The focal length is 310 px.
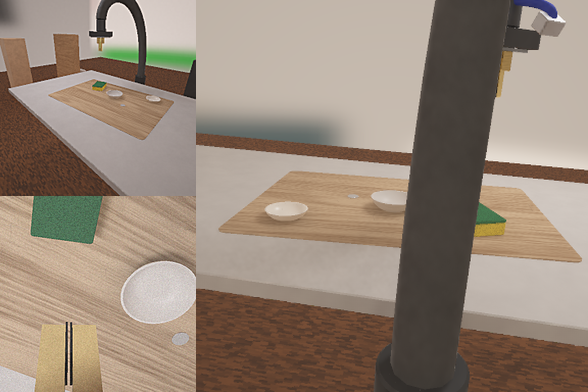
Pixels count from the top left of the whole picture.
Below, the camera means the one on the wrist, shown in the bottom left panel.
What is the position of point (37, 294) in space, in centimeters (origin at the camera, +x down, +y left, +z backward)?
(0.1, 8.3, -42.8)

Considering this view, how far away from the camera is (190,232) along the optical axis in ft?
1.28

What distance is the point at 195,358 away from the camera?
1.715 ft

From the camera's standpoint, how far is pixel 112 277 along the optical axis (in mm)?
420

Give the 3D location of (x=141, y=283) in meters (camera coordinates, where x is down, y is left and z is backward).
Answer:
(-0.014, -0.058, -0.425)

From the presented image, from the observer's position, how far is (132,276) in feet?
1.28

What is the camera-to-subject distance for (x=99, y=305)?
446 millimetres

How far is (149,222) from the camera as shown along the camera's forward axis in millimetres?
379

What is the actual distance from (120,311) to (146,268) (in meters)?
0.08

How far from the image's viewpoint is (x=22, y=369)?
20.18 inches

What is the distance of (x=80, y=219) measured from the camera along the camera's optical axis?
0.34 meters
